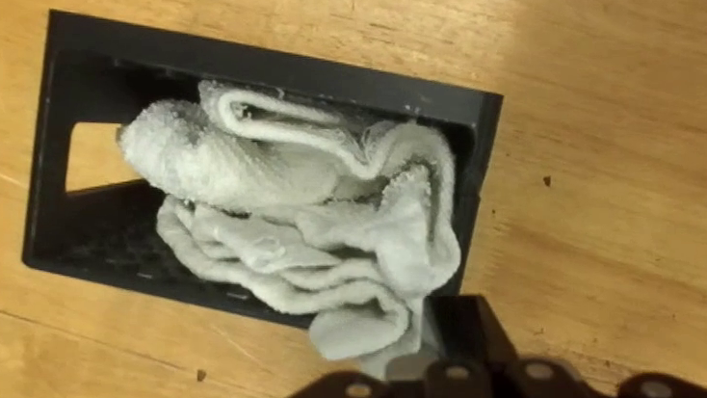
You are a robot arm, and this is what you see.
The white cloth located at <230, 165> — depth? (Unit: cm) Answer: 23.0
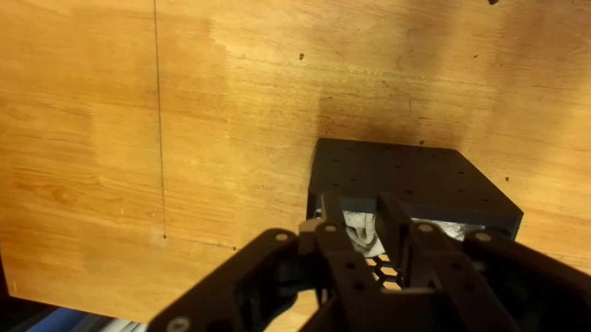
The brown wooden tabletop located at <115, 115> — depth? (Unit: cm) Answer: 36.0
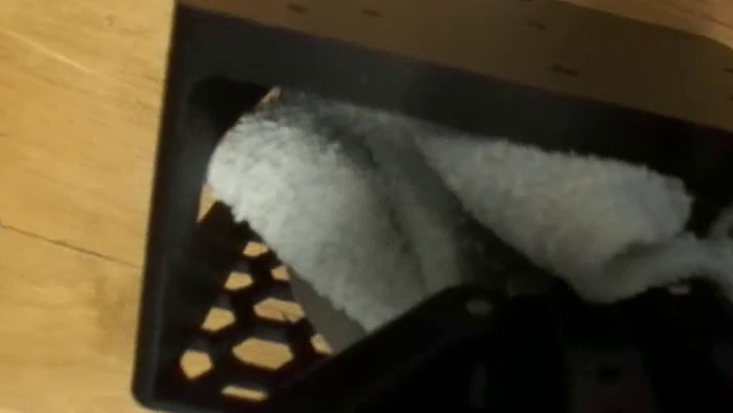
The rumpled white cloth located at <555, 197> — depth? (Unit: cm) Answer: 12.9
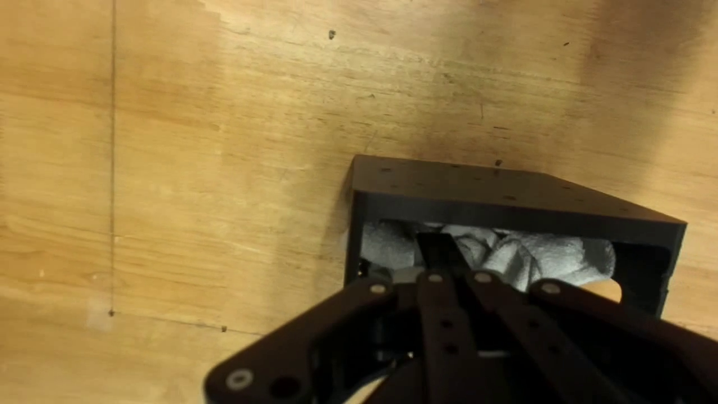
Pixel <179, 265> — depth? (Unit: cm) Answer: 30.8
